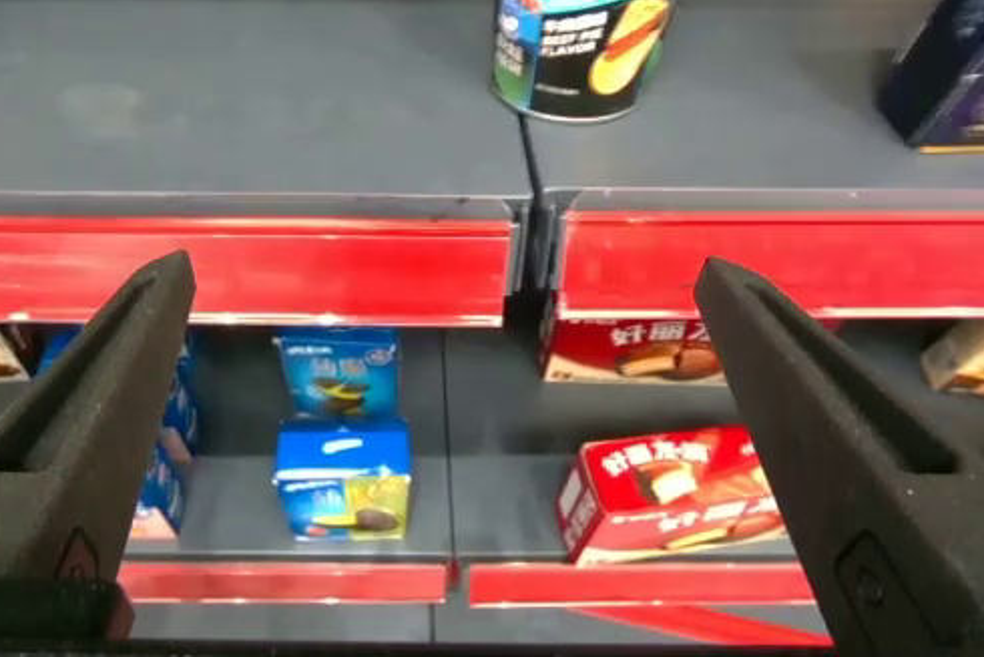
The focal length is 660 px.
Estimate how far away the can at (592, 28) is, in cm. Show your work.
Actual span ≈ 6.1 cm
Endpoints: (497, 28), (665, 28)
Apparent span = 665 − 497 = 168 px
Depth = focal length × actual span / apparent span = 660 × 6.1 / 168 = 24.0 cm
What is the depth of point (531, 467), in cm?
62.4
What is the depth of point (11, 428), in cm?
8.0
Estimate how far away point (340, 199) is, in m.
0.235
